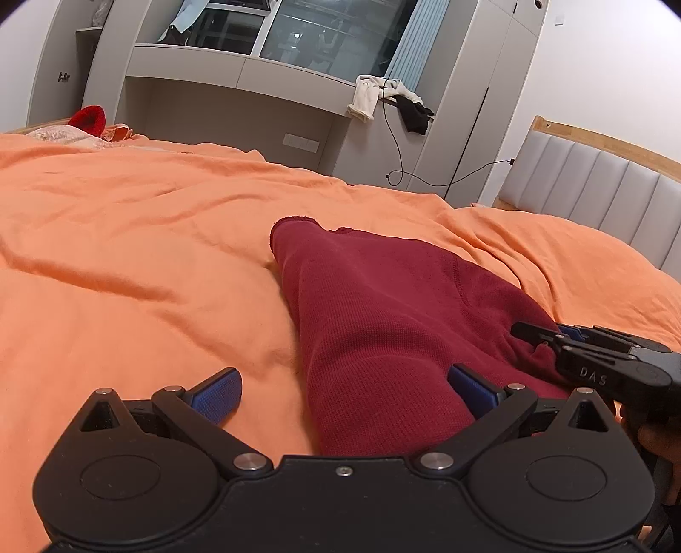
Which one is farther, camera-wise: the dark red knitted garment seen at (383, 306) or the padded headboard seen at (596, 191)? padded headboard
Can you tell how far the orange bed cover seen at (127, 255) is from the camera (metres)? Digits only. 0.193
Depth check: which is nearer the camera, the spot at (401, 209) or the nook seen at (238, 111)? spot at (401, 209)
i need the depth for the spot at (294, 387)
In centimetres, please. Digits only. 17.1
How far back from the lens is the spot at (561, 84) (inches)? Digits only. 54.7
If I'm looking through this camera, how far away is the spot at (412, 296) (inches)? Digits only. 8.7
